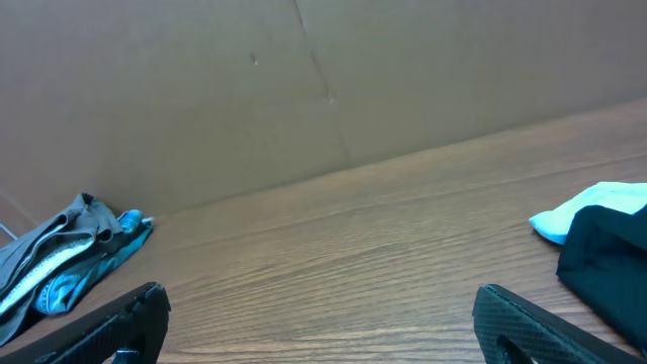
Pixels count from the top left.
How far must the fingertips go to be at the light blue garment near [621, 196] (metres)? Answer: 0.401
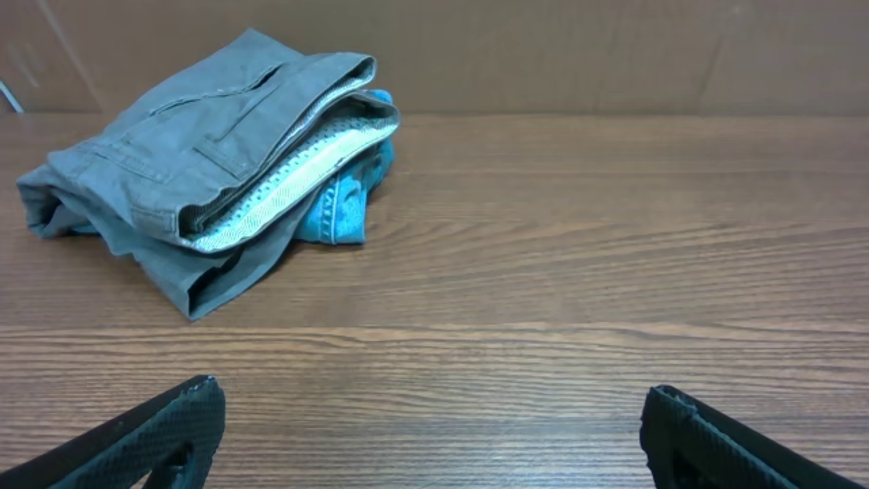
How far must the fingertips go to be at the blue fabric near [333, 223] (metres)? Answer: 0.285
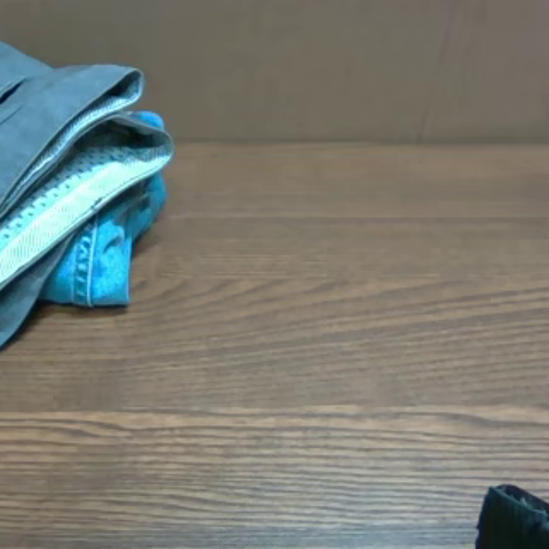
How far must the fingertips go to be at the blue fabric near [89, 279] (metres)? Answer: 0.280
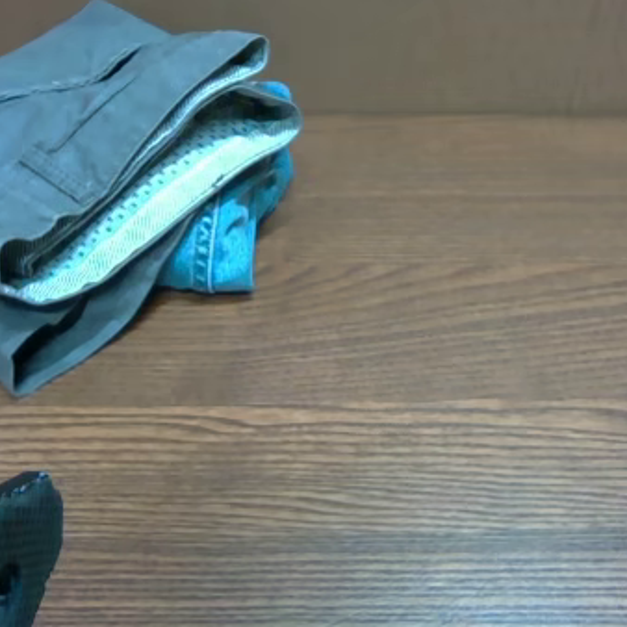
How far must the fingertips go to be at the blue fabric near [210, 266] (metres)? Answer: 0.285
